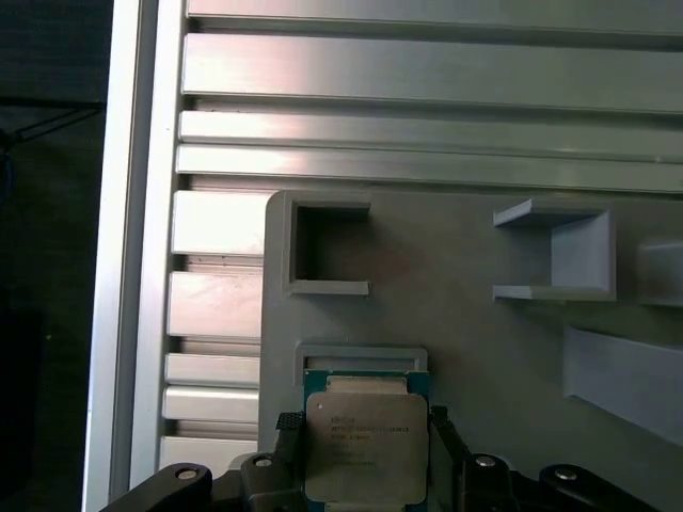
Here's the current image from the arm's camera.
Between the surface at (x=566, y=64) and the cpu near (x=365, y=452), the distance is 20.4cm.
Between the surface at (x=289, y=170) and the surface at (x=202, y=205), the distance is 4.6cm.
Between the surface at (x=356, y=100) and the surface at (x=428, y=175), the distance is 5.1cm.
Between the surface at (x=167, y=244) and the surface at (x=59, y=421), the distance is 112.6cm.
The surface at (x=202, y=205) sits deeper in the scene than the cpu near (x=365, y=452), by 6.7cm.
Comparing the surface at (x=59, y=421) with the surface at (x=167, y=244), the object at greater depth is the surface at (x=59, y=421).
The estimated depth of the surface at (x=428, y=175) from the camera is 20.7cm.
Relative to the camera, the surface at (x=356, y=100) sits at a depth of 21.0cm.
